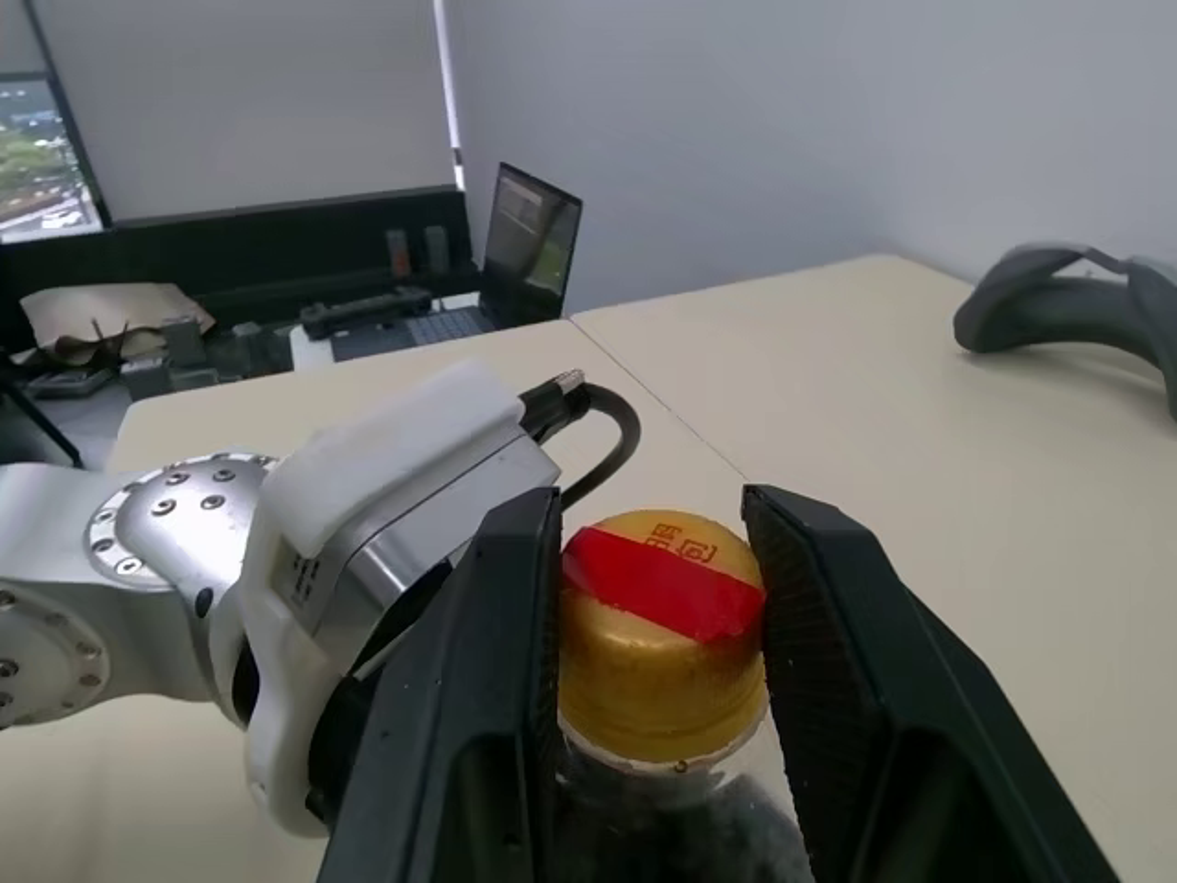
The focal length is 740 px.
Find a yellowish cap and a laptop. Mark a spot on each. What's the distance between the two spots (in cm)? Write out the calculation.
Yellowish cap: pixel (664, 589), depth ≈ 8.7 cm
Laptop: pixel (534, 229), depth ≈ 88.6 cm
Difference across the image ≈ 27.8 cm
Depth difference = 88.6 − 8.7 = 79.9 cm
Total distance = √(difference across the image² + depth difference²) = √(27.8² + 79.9²) = 84.6 cm
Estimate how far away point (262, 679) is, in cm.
13.1
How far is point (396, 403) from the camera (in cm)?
11.8
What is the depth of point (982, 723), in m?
0.061
